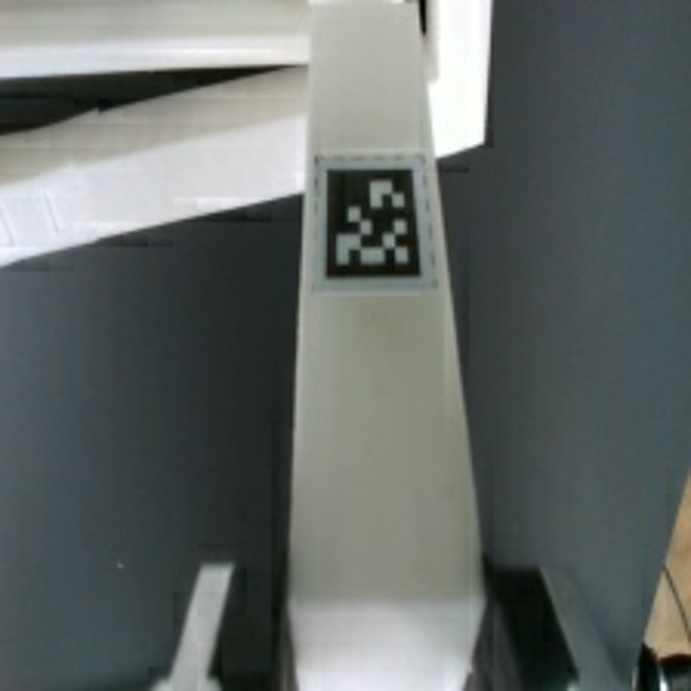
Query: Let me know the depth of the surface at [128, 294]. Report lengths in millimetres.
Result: 264mm
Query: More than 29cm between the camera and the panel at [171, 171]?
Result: No
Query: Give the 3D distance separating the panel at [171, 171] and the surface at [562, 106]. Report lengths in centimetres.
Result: 18.6cm
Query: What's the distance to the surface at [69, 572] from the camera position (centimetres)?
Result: 34.2cm
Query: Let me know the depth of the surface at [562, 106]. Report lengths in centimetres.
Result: 24.2cm
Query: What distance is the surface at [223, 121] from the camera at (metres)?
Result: 0.207m
